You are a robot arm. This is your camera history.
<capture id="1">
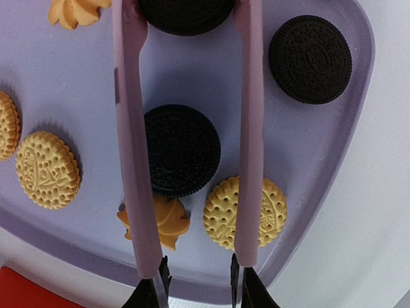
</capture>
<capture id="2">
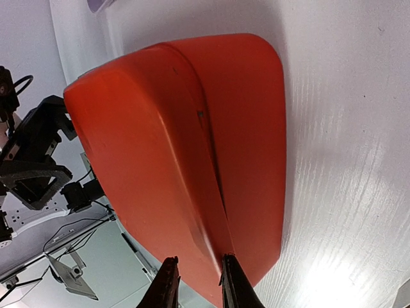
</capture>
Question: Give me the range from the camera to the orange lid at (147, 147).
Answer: ~8.4cm

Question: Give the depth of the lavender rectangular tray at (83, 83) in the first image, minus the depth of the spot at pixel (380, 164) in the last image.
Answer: 2.9cm

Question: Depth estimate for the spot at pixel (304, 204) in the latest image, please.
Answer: ~12.0cm

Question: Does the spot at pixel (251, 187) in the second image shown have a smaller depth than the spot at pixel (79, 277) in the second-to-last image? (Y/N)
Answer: Y

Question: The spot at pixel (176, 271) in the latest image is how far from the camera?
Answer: ~8.8cm

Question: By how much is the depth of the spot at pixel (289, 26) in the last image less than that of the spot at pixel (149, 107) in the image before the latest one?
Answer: 2.6cm

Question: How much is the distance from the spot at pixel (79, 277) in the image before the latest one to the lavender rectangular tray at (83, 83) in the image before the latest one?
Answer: ~15.4cm

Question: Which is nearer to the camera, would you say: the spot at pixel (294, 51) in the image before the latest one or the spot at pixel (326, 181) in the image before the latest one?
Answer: the spot at pixel (294, 51) in the image before the latest one

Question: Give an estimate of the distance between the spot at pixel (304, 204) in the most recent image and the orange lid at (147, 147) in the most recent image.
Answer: ~9.6cm

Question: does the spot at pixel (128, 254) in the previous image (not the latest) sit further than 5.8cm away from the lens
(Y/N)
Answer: Y

